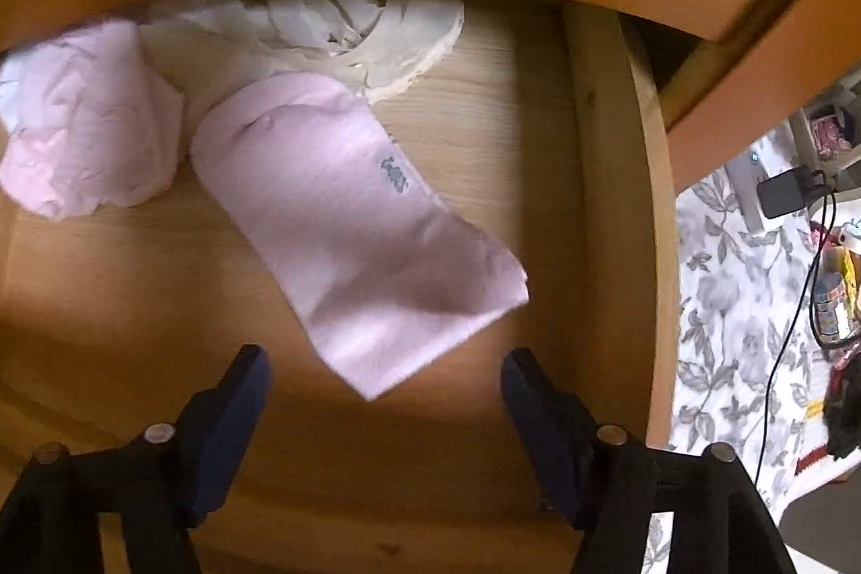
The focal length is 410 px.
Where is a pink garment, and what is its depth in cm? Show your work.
Pixel: (383, 275)
Opposite edges: (271, 271), (417, 173)
Span in pixels = sqrt((417 - 271)**2 + (271 - 173)**2) = 176 px
True span ~ 7.5 cm
Distance from the camera = focal length * true span / span in pixels = 410 * 7.5 / 176 = 17.5 cm
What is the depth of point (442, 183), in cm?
19.0
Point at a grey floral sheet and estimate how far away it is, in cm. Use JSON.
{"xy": [724, 360], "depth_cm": 30.5}
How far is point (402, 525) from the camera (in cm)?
15.3
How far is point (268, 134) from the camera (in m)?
0.170
